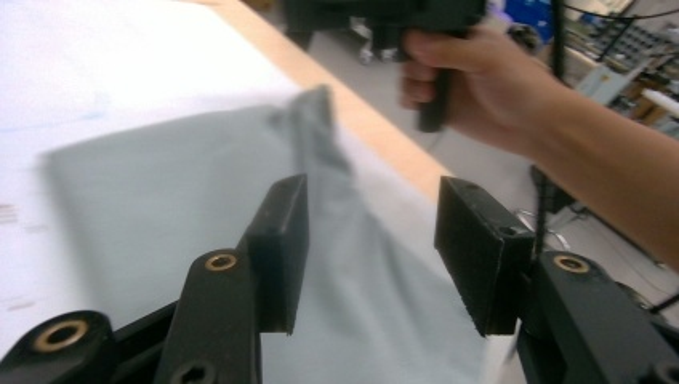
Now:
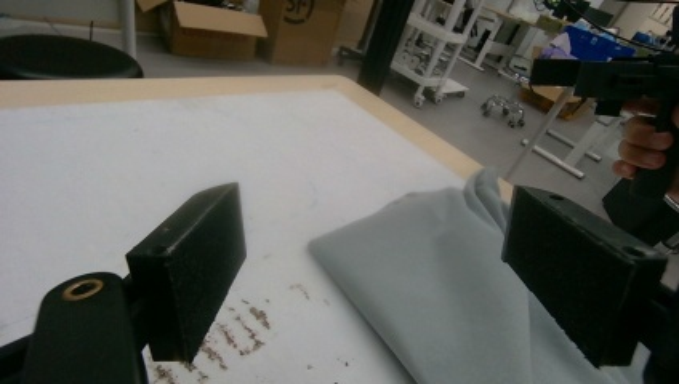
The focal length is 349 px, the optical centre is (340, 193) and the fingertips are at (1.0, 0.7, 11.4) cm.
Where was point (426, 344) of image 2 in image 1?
[137, 281]
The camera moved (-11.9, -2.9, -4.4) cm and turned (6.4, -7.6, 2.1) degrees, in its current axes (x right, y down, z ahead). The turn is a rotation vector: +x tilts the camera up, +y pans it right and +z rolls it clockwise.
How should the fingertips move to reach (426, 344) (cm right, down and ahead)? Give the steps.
Match in image 1: (137, 281)
Lens distortion: small
Corrected for the turn = (137, 281) rotated by (-6.4, 7.6, -2.1) degrees = (193, 323)
Shift in x = 193 - 426 = -233 px
Pixels from centre = 193 - 340 = -147 px
Depth = (focal length * move right - pixels from centre * move ahead) / shift = (349 * (-11.9) - (-147) * (-4.4)) / (-233) = (-4153.1 - 646.8) / (-233) = -4799.9 / (-233) = 20.6 cm
Right of the camera = (x - centre x) * depth / focal length = (426 - 340) * 20.6 / 349 = 5.1 cm
Down from the camera = (y - centre y) * depth / focal length = (344 - 193) * 20.6 / 349 = 8.9 cm
Offset = (right, down, depth) - fingertips = (5.1, 8.9, 20.6) - (1.0, 0.7, 11.4) = (4.1, 8.2, 9.2) cm
Is that point where the fingertips would close? no
